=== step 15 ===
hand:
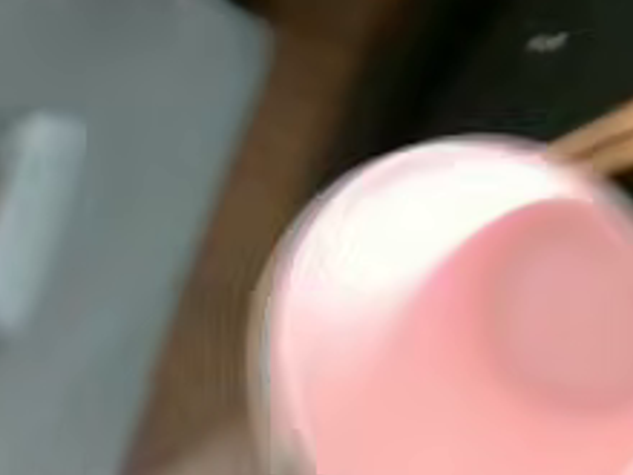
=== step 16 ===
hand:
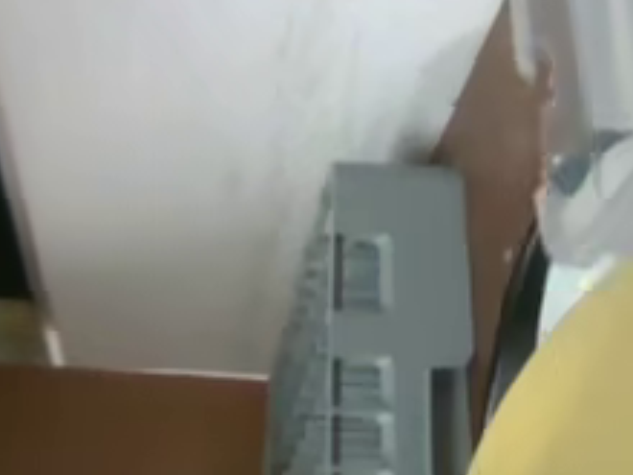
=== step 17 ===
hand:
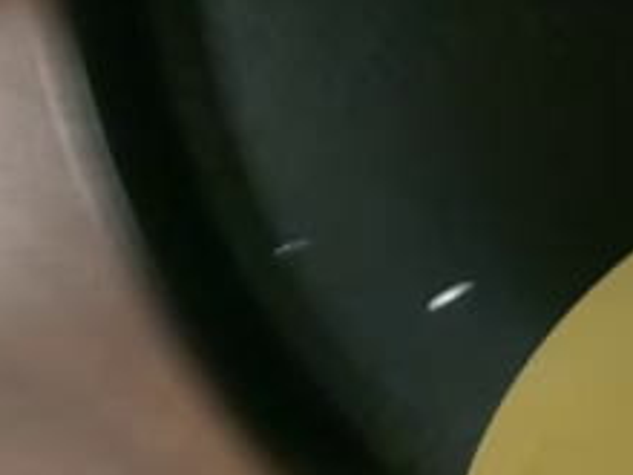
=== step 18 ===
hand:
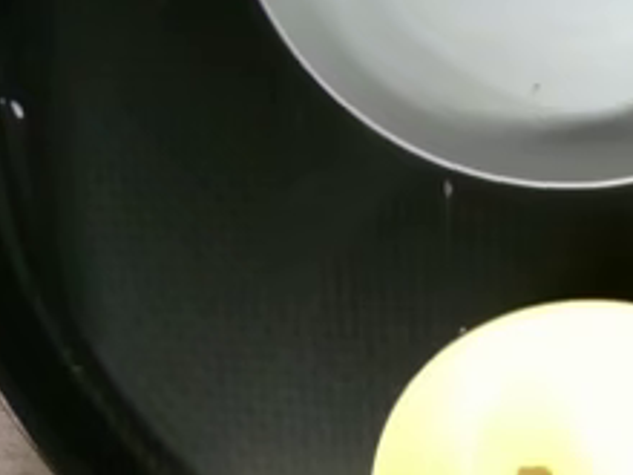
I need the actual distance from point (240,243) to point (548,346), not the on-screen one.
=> ~103 mm
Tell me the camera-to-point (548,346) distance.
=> ~258 mm
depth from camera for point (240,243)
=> ~302 mm
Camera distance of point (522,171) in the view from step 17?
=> ~188 mm
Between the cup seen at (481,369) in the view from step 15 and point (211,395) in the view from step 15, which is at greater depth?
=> Point (211,395) in the view from step 15
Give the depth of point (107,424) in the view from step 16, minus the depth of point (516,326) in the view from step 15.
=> 1045 mm
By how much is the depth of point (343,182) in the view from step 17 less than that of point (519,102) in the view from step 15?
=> 33 mm
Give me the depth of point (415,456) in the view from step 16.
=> ~608 mm
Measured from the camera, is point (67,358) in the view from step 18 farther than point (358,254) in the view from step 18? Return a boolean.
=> True
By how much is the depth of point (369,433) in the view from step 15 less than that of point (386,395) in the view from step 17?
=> 30 mm
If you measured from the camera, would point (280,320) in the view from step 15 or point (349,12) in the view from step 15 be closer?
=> Point (280,320) in the view from step 15
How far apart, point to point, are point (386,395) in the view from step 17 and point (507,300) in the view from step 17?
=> ~36 mm
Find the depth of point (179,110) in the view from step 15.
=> ~258 mm
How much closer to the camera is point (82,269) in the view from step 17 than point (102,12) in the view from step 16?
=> 457 mm
